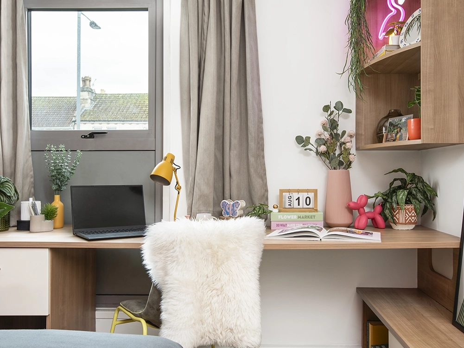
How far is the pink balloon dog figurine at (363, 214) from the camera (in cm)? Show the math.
Endpoints: (347, 206), (381, 206)
Actual size: about 17.9 cm
Size in pixels = 381 - 347 = 34 px
Focal length: about 360 px
Distance = focal length * actual size / size in pixels = 360 * 17.9 / 34 = 189.5 cm
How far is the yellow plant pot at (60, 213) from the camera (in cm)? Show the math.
Endpoints: (56, 194), (59, 228)
Actual size: about 18.6 cm
Size in pixels = sqrt((59 - 56)^2 + (228 - 194)^2) = 34 px
Distance = focal length * actual size / size in pixels = 360 * 18.6 / 34 = 196.9 cm
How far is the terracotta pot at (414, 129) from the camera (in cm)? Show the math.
Endpoints: (414, 118), (414, 139)
Actual size: about 10.0 cm
Size in pixels = 139 - 118 = 21 px
Distance = focal length * actual size / size in pixels = 360 * 10.0 / 21 = 171.4 cm
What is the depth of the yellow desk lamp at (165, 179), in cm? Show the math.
Endpoints: (168, 153), (174, 221)
Actual size: about 33.4 cm
Size in pixels = sqrt((174 - 168)^2 + (221 - 153)^2) = 68 px
Distance = focal length * actual size / size in pixels = 360 * 33.4 / 68 = 176.8 cm
